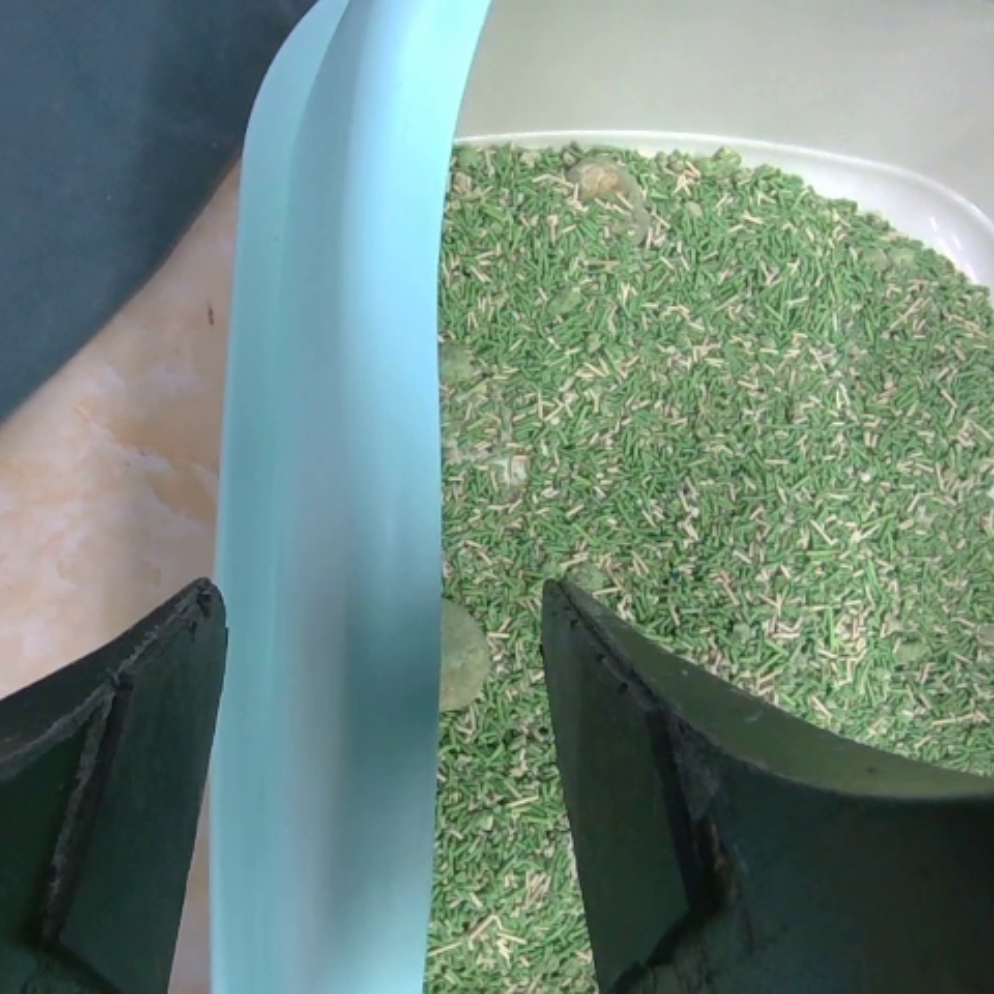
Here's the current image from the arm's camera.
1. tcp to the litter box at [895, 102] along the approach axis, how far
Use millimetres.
211
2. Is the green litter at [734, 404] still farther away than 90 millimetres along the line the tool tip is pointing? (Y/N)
Y.
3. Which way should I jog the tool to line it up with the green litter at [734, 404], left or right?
right
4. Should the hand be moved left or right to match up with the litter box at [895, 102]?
right
